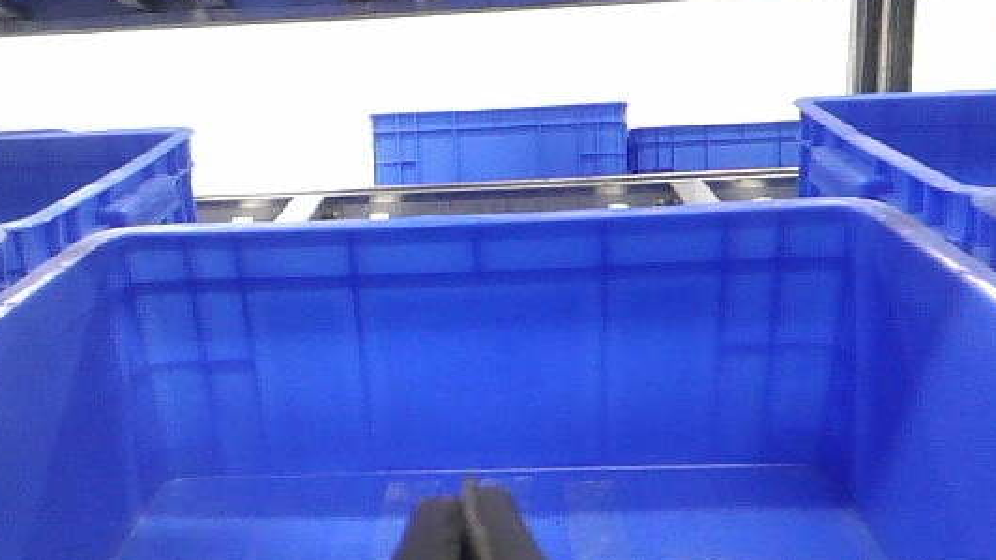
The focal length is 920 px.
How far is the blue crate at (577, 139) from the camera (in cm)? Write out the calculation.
Real size: about 41.9 cm
Edge pixels: (374, 151), (625, 138)
Size in pixels = sqrt((625 - 374)^2 + (151 - 138)^2) = 251 px
Distance = focal length * real size / size in pixels = 920 * 41.9 / 251 = 153.6 cm
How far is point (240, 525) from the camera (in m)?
0.522
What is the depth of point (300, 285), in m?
0.518
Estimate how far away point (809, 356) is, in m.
0.518
